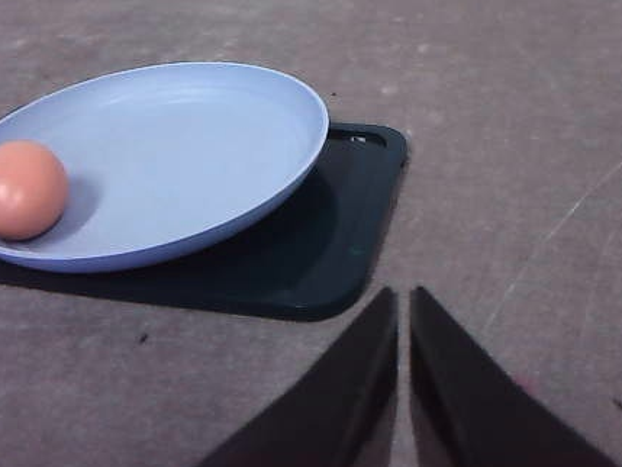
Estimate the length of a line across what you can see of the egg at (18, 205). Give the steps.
Real span ≈ 5.1 cm
Edge pixels: (18, 141), (18, 240)
Span in pixels = 240 − 141 = 99 px
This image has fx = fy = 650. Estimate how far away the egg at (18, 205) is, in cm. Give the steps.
Distance = focal length × real span / span in pixels = 650 × 5.1 / 99 = 33.5 cm
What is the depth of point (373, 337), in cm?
10.0
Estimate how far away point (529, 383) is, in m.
0.260
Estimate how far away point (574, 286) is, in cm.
30.6
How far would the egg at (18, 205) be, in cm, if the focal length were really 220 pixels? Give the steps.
Distance = focal length × real span / span in pixels = 220 × 5.1 / 99 = 11.3 cm
